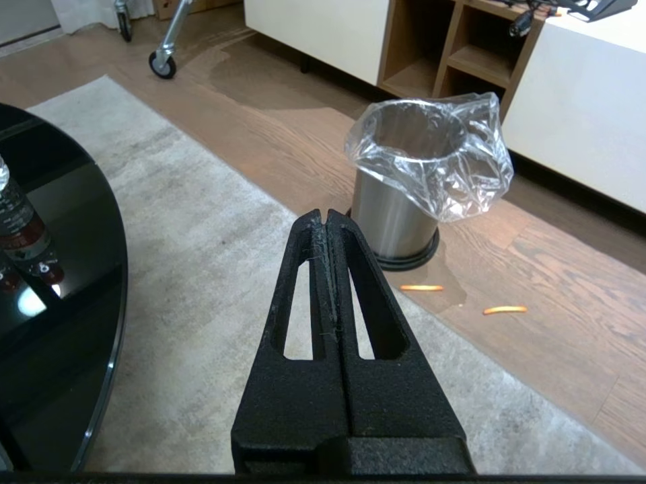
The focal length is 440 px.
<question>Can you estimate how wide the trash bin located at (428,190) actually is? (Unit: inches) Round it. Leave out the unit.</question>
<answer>12</answer>
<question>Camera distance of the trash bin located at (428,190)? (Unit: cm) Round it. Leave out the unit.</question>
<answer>77</answer>
